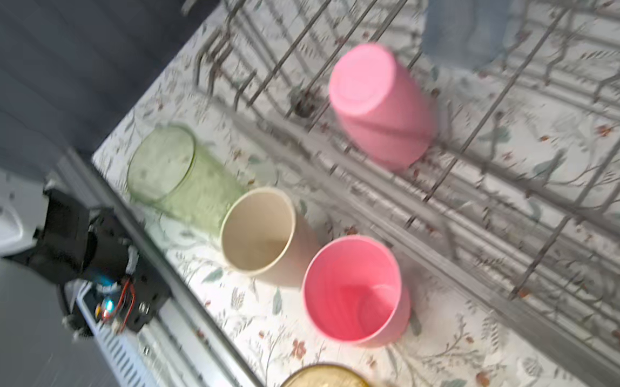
Question: Tell me: point <411, 94> or point <374, 11>, which is nearer the camera?
Answer: Point <411, 94>

Question: How far is point <38, 386> from me, looking through this camera? I need it in inches.
Answer: 19.7 in

Question: Is point <129, 211> nearer the camera than point <274, 299>, or is it the reverse?
Answer: Point <274, 299>

Question: From where the camera stands, is point <130, 312> or point <132, 210> closer?
Answer: Point <130, 312>

Question: Report the point-to-point distance between point <132, 210> and point <38, 386>. I need it in inches.
Answer: 10.1 in

